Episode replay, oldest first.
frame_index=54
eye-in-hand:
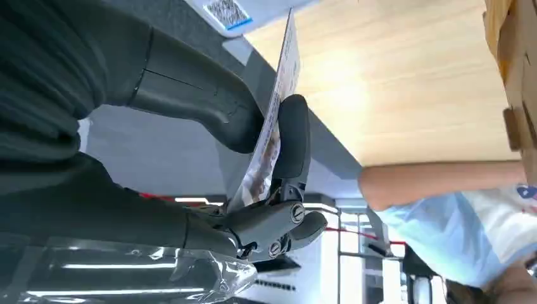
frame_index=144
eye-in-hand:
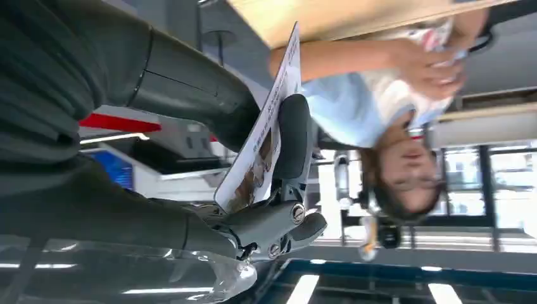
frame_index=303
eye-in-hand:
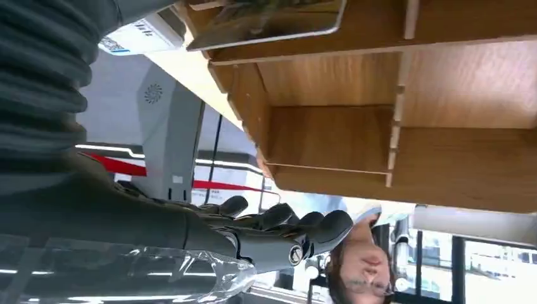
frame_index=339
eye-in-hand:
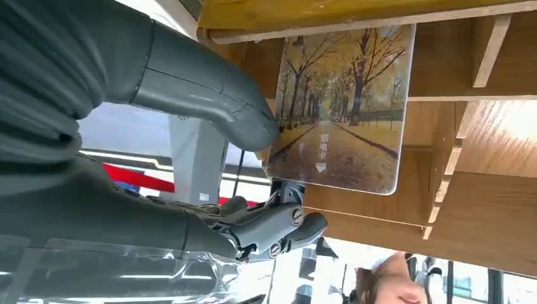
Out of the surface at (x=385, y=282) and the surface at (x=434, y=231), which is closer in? the surface at (x=434, y=231)
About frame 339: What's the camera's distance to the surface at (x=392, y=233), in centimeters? approximately 20.3 centimetres
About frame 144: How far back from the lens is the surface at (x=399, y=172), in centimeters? approximately 71.6 centimetres
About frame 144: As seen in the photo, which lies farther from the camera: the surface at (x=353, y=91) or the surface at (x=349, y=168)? the surface at (x=349, y=168)
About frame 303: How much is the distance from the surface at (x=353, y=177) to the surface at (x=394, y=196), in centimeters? approximately 3.4 centimetres
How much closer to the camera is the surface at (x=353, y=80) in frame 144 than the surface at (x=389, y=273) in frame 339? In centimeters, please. 11.6 centimetres
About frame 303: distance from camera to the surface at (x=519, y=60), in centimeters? approximately 15.8 centimetres
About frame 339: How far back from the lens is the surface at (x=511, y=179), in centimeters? approximately 18.9 centimetres
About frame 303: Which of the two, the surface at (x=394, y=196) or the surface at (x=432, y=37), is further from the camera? the surface at (x=394, y=196)
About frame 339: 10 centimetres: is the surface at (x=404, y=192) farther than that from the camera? yes
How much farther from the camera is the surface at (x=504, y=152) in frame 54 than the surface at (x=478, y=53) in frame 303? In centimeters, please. 29.9 centimetres
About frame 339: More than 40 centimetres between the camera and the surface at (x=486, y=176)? no
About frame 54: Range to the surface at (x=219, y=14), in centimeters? approximately 17.9 centimetres
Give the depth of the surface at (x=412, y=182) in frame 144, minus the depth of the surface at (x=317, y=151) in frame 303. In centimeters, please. 48.3 centimetres
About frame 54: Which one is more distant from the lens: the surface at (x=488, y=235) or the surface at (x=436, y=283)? the surface at (x=436, y=283)
